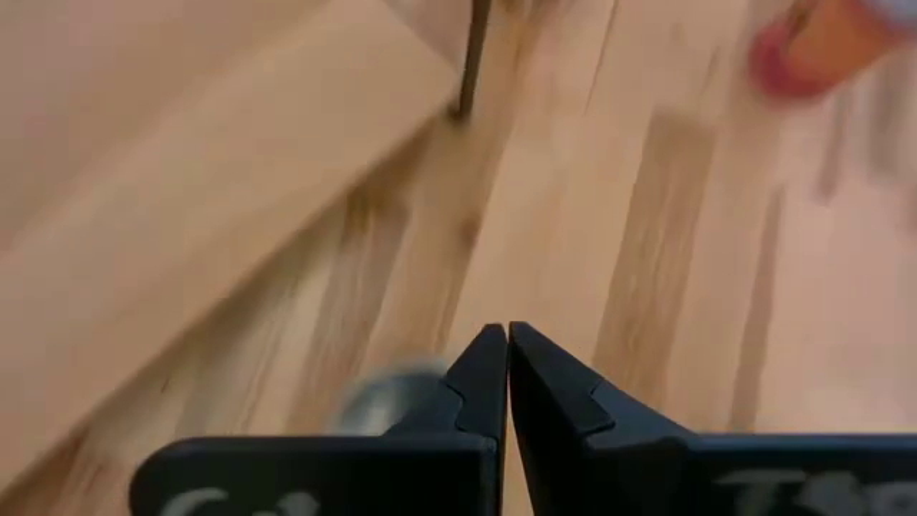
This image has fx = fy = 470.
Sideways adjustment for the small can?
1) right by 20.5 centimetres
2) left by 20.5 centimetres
1) right by 20.5 centimetres
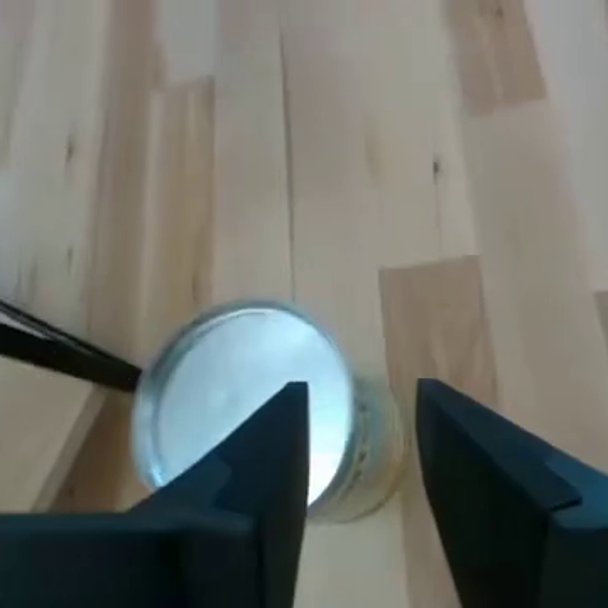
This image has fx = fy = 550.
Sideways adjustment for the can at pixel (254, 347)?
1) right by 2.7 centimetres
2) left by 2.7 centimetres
2) left by 2.7 centimetres
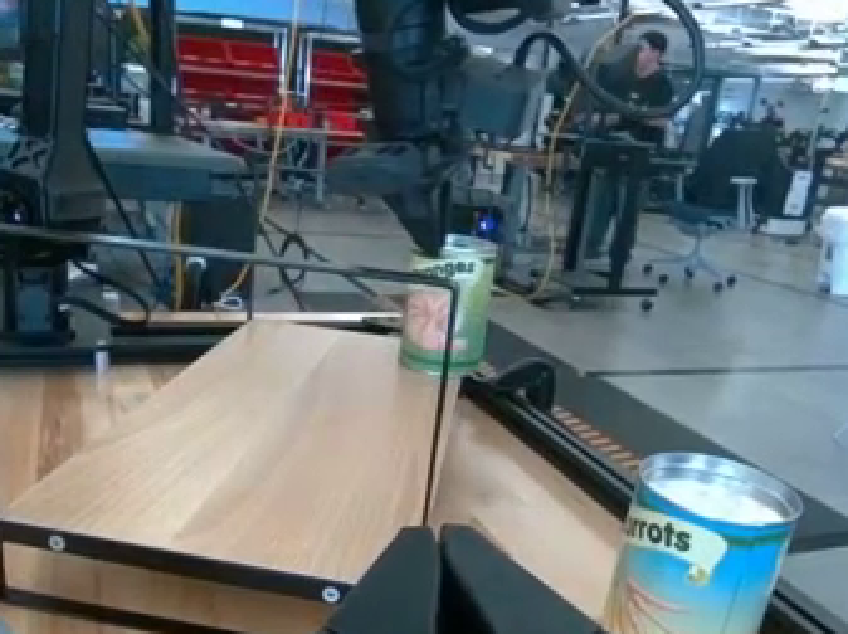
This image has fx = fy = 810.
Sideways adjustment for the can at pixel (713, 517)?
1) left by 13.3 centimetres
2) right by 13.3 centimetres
2) right by 13.3 centimetres
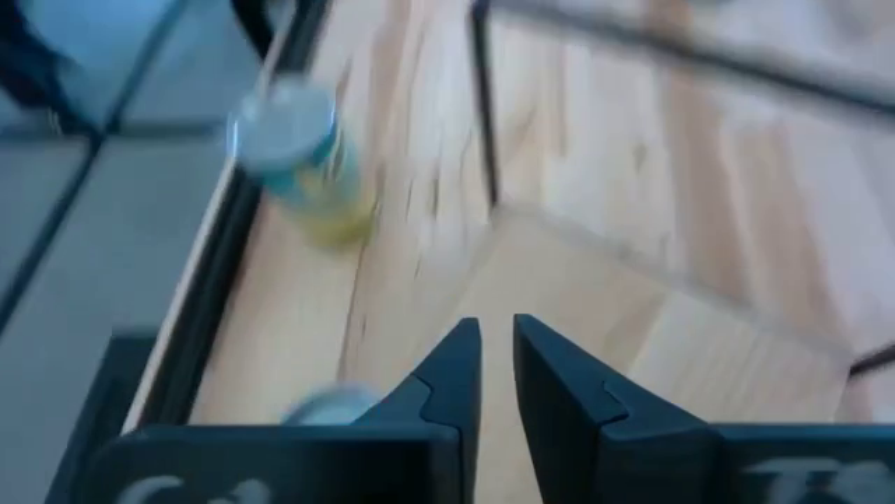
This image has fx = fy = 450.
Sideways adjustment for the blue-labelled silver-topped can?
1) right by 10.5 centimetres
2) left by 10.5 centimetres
2) left by 10.5 centimetres
